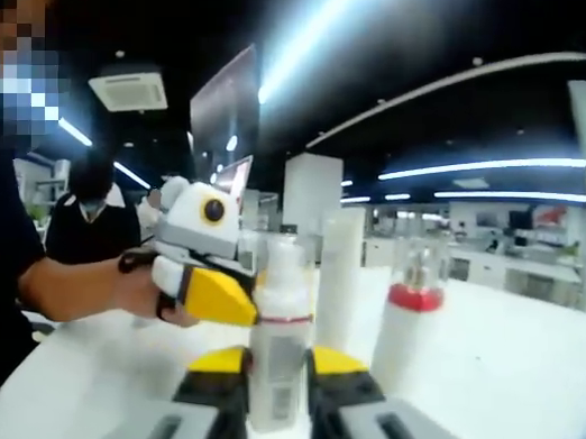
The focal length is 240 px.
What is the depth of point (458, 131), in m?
2.66
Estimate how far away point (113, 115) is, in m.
2.76
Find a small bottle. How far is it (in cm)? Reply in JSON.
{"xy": [281, 334], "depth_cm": 10.5}
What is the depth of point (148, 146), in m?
4.46
